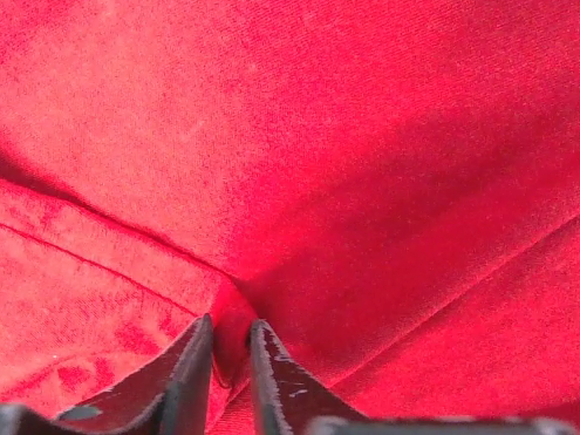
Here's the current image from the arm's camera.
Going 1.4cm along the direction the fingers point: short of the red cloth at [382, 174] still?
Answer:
Yes
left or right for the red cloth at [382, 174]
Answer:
Right
